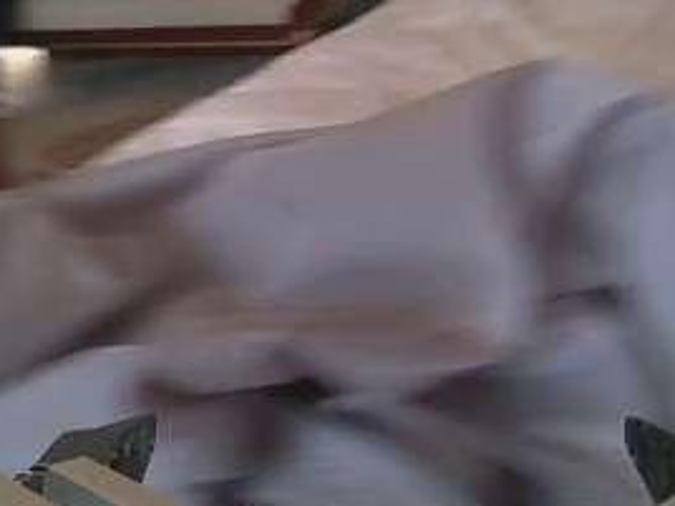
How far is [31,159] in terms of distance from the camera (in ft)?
10.34

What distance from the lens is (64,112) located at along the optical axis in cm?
367.3

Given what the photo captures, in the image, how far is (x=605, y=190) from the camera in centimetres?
39.4

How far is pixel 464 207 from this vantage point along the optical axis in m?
0.39

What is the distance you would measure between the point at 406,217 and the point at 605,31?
802 mm

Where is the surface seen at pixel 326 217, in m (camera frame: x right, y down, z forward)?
(-0.005, -0.015, 0.412)

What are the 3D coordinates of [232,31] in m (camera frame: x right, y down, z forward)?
(-0.367, -0.782, 3.440)

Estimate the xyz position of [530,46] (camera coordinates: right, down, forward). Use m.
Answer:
(0.214, -0.231, 1.088)

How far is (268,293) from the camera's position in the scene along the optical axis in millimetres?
408

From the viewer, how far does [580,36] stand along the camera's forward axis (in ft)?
3.65

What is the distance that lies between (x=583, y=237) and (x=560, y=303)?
0.03m

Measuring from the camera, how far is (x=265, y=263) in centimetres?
41.6

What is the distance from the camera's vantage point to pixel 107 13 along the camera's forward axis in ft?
11.98

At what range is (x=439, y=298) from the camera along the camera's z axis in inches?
15.00
